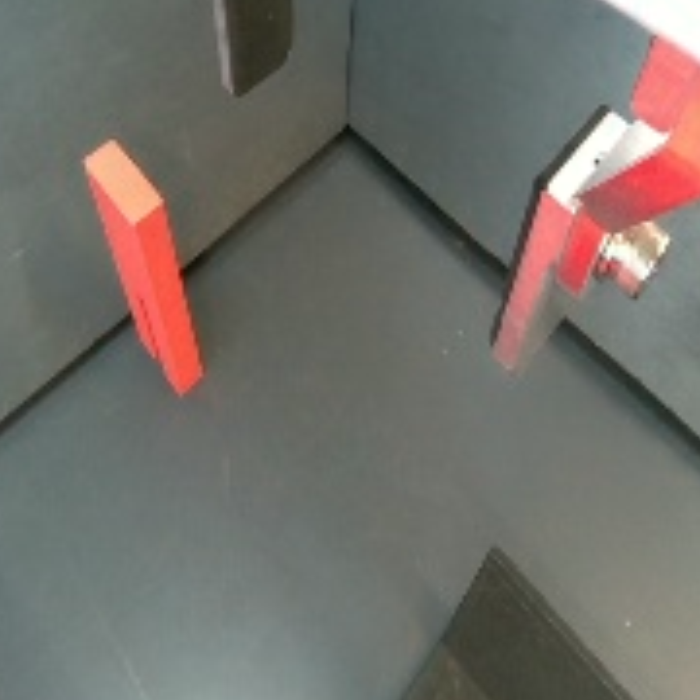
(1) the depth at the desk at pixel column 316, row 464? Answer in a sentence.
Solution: The distance between the lens and the desk at pixel column 316, row 464 is 30.8 cm.
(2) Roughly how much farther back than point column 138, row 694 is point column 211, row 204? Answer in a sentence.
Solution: Behind point column 138, row 694, at a greater camera distance, sits point column 211, row 204, by 9.5 cm.
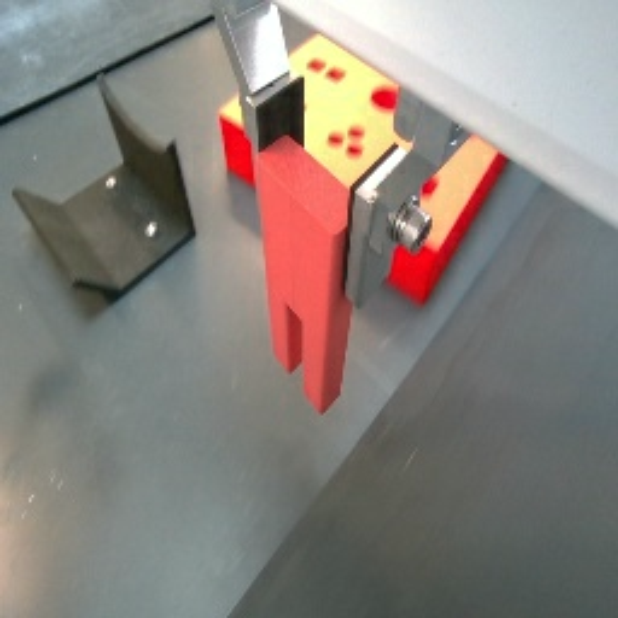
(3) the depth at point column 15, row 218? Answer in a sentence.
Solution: The distance between the lens and point column 15, row 218 is 36.7 cm.
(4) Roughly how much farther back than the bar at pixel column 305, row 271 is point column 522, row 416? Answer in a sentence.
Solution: Behind the bar at pixel column 305, row 271, at a greater camera distance, sits point column 522, row 416, by 3.3 cm.
